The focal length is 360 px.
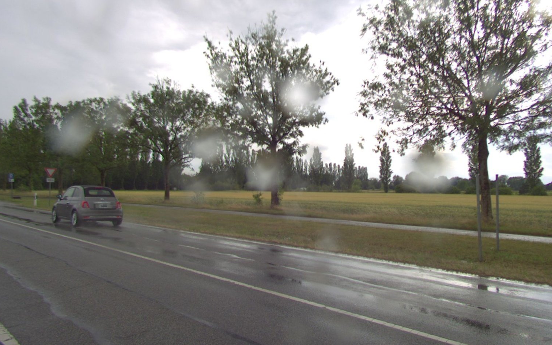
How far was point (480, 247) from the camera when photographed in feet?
31.0

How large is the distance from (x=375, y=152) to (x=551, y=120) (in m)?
7.59

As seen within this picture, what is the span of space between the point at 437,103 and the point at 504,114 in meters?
3.38

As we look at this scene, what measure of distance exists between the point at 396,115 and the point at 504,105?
4.77 metres

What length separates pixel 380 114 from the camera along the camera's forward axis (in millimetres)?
15808

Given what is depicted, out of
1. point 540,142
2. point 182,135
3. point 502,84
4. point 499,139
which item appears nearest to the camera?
point 502,84

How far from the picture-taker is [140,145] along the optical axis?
36402 millimetres

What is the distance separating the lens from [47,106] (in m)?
52.6

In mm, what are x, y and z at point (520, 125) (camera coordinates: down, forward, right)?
(-1924, 14737, 10208)

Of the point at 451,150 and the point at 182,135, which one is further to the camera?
the point at 182,135

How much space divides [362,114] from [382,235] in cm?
643

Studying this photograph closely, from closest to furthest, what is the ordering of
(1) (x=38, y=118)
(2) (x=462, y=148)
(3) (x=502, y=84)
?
(3) (x=502, y=84) → (2) (x=462, y=148) → (1) (x=38, y=118)

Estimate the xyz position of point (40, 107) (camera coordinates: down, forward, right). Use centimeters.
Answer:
(-827, 5004, -3108)

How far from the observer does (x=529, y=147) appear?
16070 mm

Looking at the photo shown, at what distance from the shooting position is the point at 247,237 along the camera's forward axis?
1091cm

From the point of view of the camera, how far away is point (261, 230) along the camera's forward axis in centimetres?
1381

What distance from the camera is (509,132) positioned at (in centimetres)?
1529

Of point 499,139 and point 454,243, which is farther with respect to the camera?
point 499,139

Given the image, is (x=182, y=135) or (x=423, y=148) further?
(x=182, y=135)

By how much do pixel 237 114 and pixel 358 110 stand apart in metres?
12.3

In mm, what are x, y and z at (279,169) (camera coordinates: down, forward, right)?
(-183, 23972, 250)

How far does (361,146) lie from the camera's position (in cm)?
1745

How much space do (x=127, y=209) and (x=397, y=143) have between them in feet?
40.2
